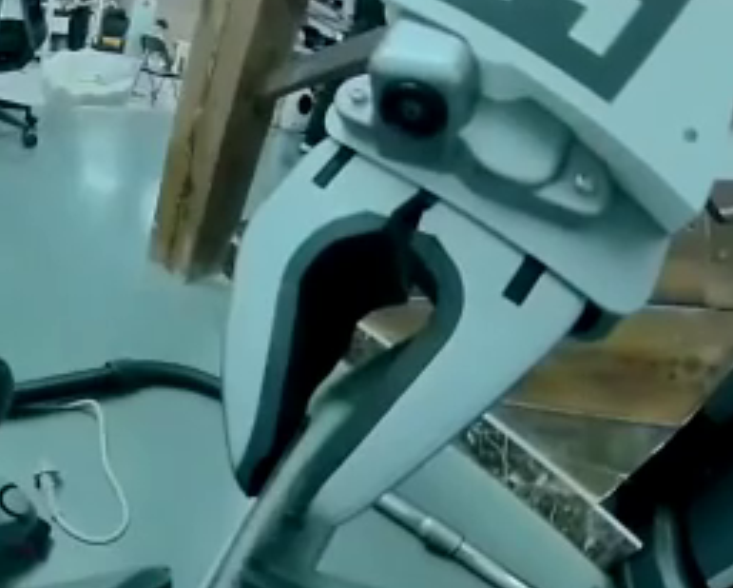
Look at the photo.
relative depth the spot at x=104, y=366 wrt the spot at x=115, y=526	17.7 centimetres
range to the spot at x=346, y=401	13.3 centimetres
distance from camera to the spot at x=255, y=489	12.3 centimetres
the spot at x=215, y=47 distance to camera	78.5 centimetres
the spot at x=81, y=21 distance to camera	402.9 centimetres
